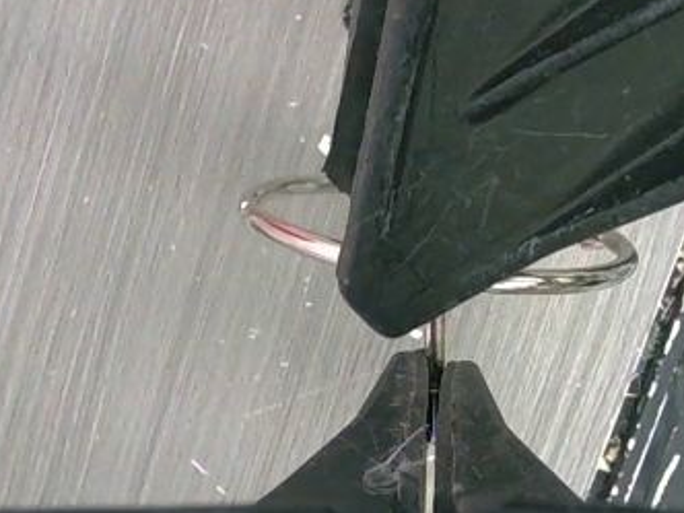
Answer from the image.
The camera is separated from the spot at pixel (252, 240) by 43.4 cm.
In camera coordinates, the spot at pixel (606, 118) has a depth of 10.0 cm.
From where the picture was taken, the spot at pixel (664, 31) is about 9.4 cm away.
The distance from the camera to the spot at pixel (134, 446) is 44.9 cm.
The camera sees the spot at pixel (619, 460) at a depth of 40.7 cm.
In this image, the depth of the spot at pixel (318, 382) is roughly 43.1 cm.
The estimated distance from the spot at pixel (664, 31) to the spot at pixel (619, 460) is 35.7 cm.
